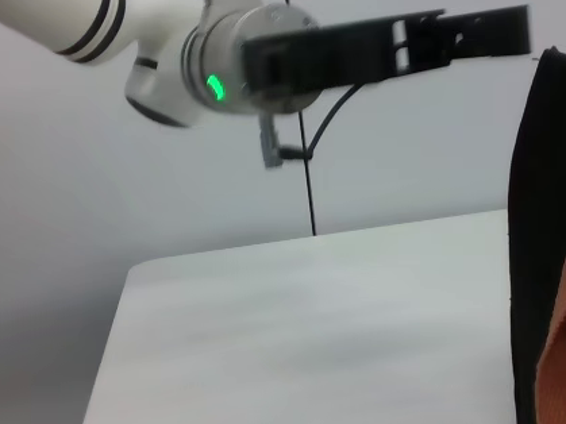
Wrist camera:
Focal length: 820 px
range to the spot at 172,14 - 54.1cm
how much farther the spot at 122,174 is than the spot at 385,328 - 23.0cm
far object the spot at 196,223 vs the spot at 415,313 - the spot at 196,223
camera range to the spot at 68,65 - 81.0cm
the spot at 491,238 depth from viewpoint - 79.3cm
Distance (the spot at 196,223, the spot at 385,328) - 31.0cm
